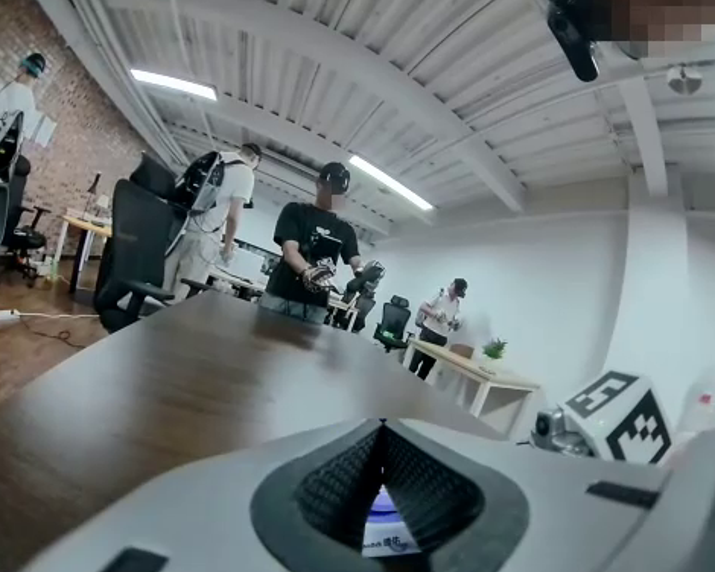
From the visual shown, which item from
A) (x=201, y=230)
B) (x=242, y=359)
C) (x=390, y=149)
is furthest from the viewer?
(x=390, y=149)

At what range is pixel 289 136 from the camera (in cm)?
297.5

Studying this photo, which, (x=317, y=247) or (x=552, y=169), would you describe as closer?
(x=317, y=247)

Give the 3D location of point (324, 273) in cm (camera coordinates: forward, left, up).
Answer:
(88.2, 12.6, 5.0)

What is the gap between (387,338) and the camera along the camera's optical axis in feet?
11.492

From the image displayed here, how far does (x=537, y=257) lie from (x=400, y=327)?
2.320 meters

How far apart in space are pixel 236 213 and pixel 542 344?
291.4 cm

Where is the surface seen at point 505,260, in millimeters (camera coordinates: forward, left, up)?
(2476, -1796, 332)

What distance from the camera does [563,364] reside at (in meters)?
1.568

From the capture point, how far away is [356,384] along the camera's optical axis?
1.710 feet

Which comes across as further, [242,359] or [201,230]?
[201,230]

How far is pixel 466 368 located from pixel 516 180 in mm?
2334

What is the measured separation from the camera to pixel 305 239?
1.158 m

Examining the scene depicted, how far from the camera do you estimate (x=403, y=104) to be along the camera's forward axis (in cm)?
173.1

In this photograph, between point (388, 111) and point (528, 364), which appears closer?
point (528, 364)

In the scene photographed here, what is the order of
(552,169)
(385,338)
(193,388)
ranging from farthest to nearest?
(385,338) → (552,169) → (193,388)

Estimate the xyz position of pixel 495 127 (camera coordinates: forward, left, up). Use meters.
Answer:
(1.465, -1.062, 1.300)

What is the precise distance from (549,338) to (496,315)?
2.257 ft

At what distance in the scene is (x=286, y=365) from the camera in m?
0.486

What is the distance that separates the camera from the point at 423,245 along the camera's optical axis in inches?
157.45

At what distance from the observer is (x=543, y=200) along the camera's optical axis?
7.089 feet

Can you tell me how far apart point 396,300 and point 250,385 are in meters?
3.667

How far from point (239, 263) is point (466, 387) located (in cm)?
288.1
